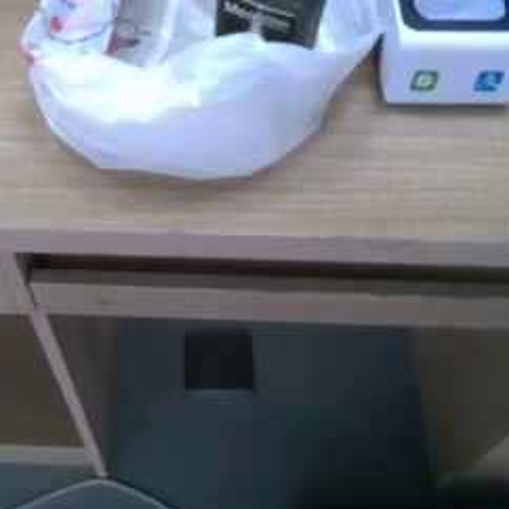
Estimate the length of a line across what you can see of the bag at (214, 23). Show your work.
Real span ≈ 24.6 cm
Edge pixels: (30, 23), (379, 23)
Span in pixels = 379 − 30 = 349 px
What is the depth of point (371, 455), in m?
1.096
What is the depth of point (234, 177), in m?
0.469
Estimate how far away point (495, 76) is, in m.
0.485
